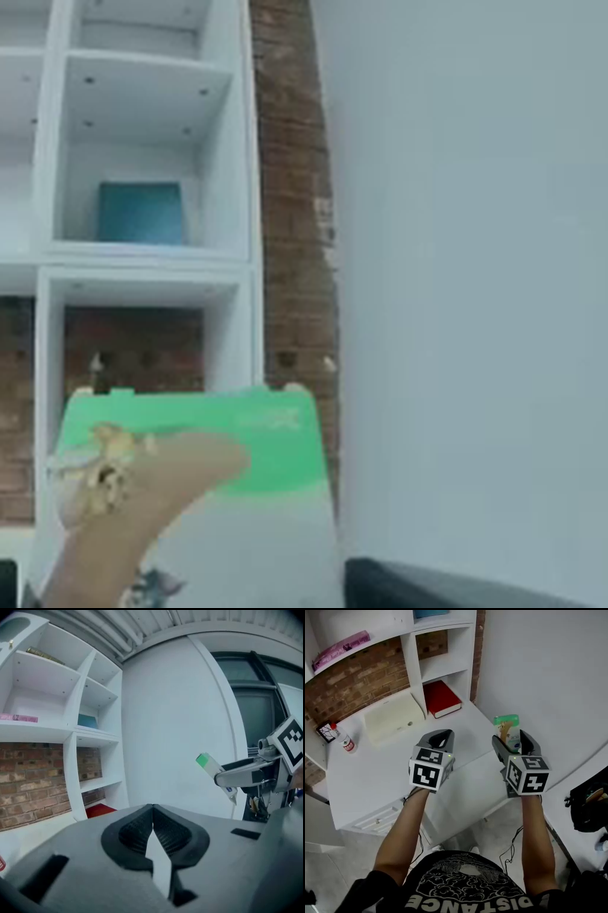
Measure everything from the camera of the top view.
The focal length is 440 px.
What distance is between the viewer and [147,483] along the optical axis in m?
0.089

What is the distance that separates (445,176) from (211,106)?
406mm

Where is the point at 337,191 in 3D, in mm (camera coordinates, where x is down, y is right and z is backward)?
(-259, 82, -1045)

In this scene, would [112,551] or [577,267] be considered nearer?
[112,551]

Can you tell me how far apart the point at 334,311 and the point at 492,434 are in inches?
18.98

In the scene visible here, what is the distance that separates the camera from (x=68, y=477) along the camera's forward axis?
0.086 m

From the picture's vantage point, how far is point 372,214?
918 millimetres

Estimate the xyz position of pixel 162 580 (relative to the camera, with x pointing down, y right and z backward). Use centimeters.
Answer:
(5.6, -2.6, -7.6)

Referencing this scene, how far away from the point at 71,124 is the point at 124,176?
142mm

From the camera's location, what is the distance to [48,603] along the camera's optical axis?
0.065 metres

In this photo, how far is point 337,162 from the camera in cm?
104.0

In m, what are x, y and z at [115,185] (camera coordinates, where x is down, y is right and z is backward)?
(-0.233, -0.345, -0.774)

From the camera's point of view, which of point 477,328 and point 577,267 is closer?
point 577,267

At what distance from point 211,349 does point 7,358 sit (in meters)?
0.402

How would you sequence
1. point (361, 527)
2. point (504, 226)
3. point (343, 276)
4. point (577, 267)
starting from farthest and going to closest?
point (343, 276) > point (361, 527) > point (504, 226) > point (577, 267)

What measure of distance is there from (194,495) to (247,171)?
0.606 m

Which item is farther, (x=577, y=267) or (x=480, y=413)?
(x=480, y=413)

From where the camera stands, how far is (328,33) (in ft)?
3.506

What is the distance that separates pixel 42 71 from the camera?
541 millimetres

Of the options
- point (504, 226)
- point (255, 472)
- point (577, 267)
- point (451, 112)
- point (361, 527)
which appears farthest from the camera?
point (361, 527)

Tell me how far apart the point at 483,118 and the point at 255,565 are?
0.720 meters

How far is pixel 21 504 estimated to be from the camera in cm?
66.9

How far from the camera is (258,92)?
1.038m
